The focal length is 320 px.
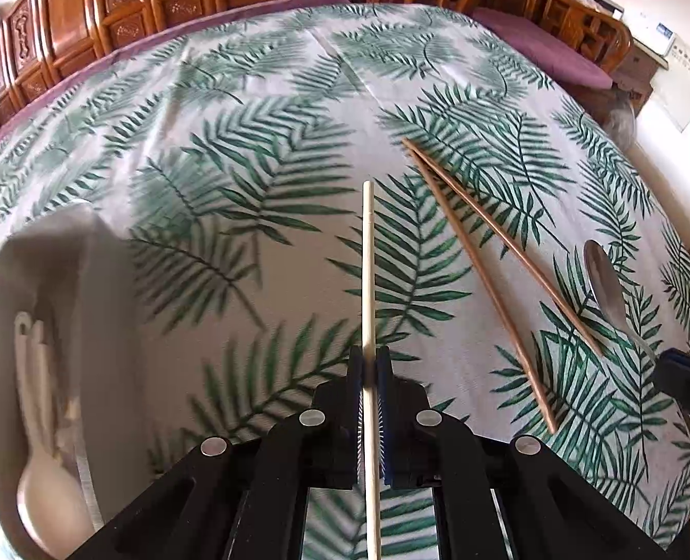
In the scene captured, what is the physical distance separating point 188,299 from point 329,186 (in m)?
0.112

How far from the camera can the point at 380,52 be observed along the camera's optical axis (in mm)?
300

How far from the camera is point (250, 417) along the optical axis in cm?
14.0

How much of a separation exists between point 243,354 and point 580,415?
0.194 meters

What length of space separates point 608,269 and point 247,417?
7.61 inches

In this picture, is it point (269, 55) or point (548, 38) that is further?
point (548, 38)

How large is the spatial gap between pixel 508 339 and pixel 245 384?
0.142 meters

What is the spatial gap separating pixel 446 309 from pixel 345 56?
0.300 metres

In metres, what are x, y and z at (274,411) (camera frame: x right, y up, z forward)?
(-0.035, -0.063, 0.142)

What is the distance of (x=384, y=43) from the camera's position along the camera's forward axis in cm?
31.6

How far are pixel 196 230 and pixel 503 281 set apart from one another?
0.193 meters

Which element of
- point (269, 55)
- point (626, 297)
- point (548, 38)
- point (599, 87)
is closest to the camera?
point (626, 297)

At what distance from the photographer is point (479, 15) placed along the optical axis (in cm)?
66.7

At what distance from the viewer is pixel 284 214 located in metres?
0.191

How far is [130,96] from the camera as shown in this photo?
0.274 meters

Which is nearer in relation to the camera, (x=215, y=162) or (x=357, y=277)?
(x=357, y=277)

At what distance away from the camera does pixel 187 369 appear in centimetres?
14.9

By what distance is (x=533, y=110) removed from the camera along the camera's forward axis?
0.265m

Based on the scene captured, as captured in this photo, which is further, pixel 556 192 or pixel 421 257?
pixel 556 192

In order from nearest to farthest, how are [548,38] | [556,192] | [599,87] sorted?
[556,192] → [599,87] → [548,38]

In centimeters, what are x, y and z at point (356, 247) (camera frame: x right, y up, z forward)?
(0.7, 1.8, 18.2)

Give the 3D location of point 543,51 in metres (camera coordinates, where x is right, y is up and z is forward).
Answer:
(0.540, 0.646, 0.582)

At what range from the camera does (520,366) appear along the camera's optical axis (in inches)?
5.93
